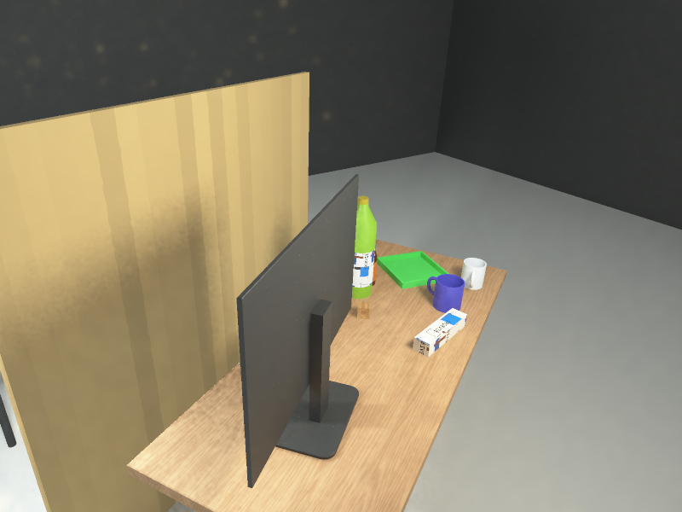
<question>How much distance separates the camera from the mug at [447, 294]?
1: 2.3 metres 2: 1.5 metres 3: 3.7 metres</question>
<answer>2</answer>
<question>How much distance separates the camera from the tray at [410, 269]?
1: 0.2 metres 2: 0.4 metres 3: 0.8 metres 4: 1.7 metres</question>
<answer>4</answer>
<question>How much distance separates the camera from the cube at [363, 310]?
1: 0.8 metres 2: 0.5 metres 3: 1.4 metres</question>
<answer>3</answer>
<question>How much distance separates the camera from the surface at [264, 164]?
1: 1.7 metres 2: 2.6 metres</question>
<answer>1</answer>
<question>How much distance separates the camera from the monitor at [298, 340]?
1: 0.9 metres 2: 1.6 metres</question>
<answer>1</answer>
